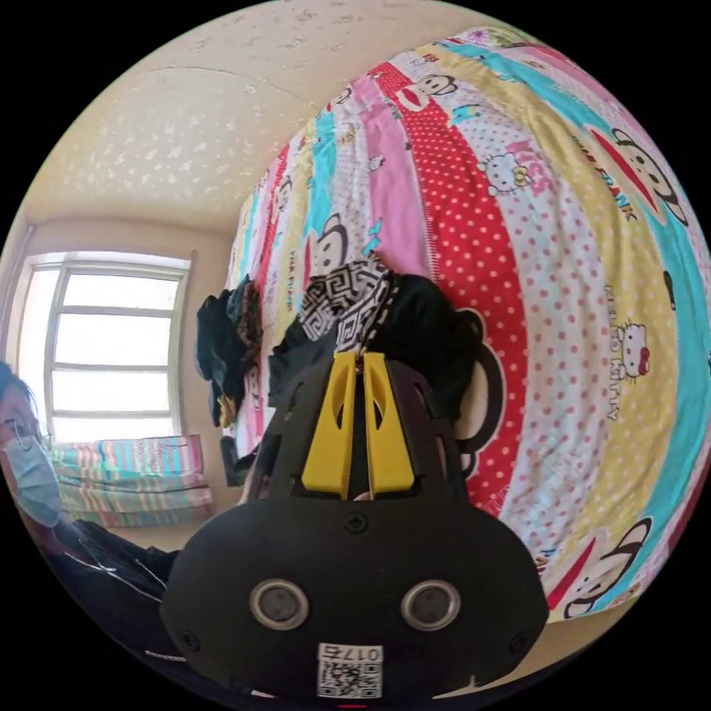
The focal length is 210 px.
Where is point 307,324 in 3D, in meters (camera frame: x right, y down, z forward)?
(-0.084, -0.068, 0.353)

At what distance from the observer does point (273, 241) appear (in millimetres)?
526

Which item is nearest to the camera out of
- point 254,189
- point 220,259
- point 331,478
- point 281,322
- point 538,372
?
point 331,478

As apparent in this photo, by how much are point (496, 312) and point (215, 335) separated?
0.597 m

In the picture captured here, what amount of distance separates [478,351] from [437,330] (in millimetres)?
45

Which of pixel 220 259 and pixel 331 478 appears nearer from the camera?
pixel 331 478

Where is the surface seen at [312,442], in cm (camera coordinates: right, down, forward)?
(-1.6, 2.9, 7.1)

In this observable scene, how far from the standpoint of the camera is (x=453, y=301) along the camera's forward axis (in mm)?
196

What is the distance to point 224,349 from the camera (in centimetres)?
47.7

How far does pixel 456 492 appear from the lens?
0.055m

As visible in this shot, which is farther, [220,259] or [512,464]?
[220,259]

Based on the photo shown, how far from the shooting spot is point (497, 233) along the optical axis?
0.155 metres

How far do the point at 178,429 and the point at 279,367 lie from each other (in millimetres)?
1179

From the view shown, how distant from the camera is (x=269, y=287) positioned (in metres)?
0.502

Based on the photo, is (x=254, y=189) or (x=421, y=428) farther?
(x=254, y=189)

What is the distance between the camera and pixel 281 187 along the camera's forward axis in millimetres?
546

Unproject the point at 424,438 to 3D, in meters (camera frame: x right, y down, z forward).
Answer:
(0.025, 0.028, 0.071)

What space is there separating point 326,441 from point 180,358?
1399mm

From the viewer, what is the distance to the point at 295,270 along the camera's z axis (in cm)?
41.0

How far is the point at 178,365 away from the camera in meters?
0.984

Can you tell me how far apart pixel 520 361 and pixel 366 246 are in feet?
0.826

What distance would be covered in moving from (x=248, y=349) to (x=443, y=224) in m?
0.524

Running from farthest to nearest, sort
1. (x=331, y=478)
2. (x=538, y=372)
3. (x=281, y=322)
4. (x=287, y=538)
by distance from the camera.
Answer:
(x=281, y=322), (x=538, y=372), (x=331, y=478), (x=287, y=538)
